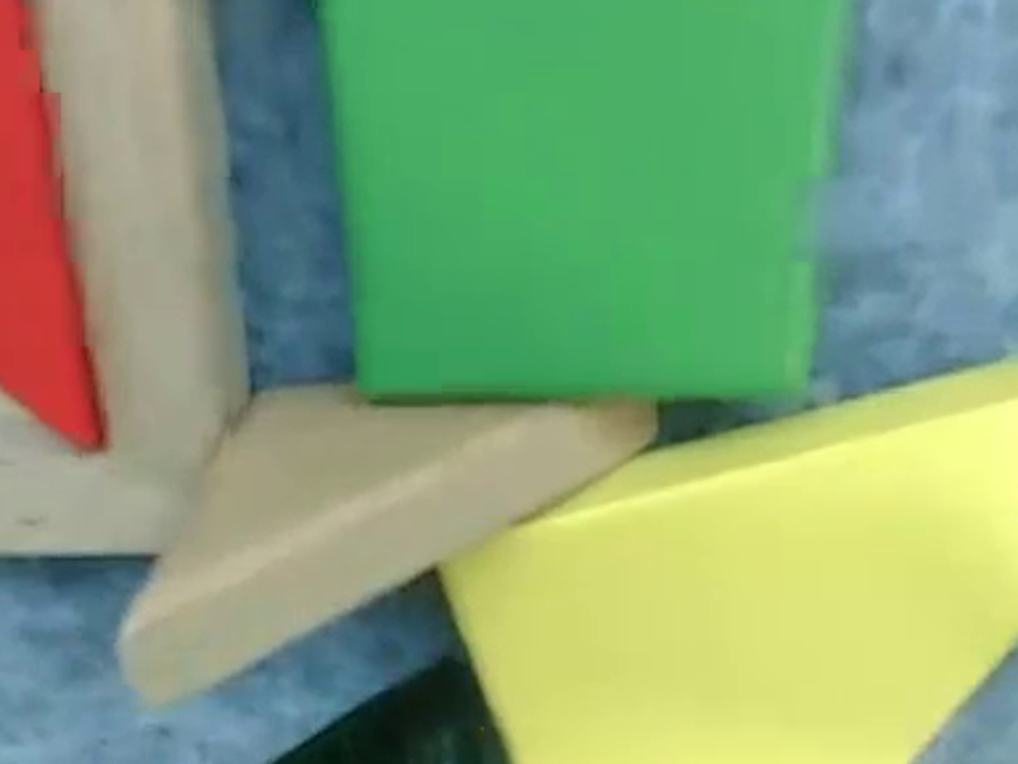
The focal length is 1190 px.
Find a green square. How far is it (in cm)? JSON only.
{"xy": [588, 91], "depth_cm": 8.2}
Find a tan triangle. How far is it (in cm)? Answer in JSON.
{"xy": [334, 498], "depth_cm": 8.4}
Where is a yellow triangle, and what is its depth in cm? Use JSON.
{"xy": [741, 630], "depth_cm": 9.9}
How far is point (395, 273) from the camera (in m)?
0.09
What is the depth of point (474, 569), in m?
0.10
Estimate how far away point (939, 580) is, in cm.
9.7
